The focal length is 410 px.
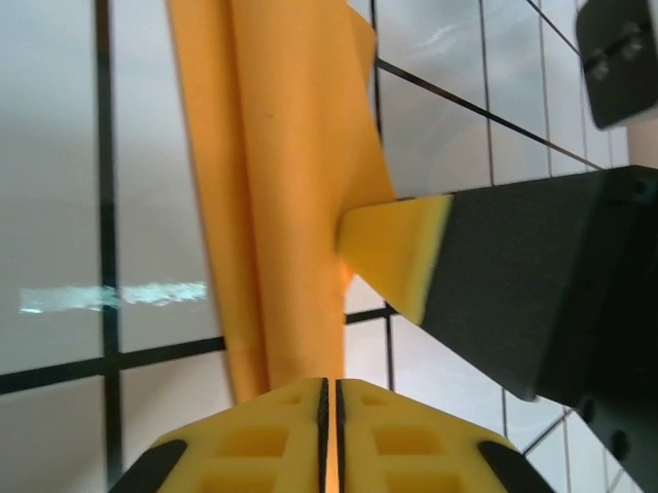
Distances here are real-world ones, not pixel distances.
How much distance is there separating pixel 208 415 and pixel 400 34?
166 mm

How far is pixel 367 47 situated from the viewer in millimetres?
154

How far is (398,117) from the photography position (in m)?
0.171

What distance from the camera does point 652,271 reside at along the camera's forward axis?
3.77 inches

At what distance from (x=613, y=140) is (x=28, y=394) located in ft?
1.822

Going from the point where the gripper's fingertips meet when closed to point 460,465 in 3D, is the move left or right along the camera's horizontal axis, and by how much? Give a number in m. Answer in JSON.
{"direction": "right", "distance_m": 0.018}

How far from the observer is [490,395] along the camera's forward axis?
216mm

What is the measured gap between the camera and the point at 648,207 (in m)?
0.097

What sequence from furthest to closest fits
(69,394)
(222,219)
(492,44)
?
(492,44) → (222,219) → (69,394)

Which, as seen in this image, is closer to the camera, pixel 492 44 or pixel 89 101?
pixel 89 101

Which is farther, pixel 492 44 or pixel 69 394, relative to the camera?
pixel 492 44

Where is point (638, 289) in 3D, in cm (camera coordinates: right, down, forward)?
(7.5, 1.0, 9.7)

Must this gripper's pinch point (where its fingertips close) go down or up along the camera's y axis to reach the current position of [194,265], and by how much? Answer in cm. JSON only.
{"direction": "up", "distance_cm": 3.0}

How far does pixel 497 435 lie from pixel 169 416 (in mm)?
75

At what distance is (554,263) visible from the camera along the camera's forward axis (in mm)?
96

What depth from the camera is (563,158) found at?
326 millimetres

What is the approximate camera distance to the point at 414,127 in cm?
17.9

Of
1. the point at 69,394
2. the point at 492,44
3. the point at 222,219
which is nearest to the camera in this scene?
the point at 69,394

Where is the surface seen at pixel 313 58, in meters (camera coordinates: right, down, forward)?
(-0.004, -0.055, 0.116)

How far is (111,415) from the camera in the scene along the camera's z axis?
0.090 metres

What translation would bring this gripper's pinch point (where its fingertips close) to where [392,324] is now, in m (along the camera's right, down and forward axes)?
(0.024, -0.004, 0.067)

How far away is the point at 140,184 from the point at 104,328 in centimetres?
3.4

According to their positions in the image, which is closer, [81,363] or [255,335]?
[81,363]

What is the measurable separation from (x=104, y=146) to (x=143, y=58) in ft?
0.083

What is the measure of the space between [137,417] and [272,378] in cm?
3.6

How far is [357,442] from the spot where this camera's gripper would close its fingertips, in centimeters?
3.0

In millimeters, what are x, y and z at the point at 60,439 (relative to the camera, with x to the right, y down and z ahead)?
(-55, 40, 84)
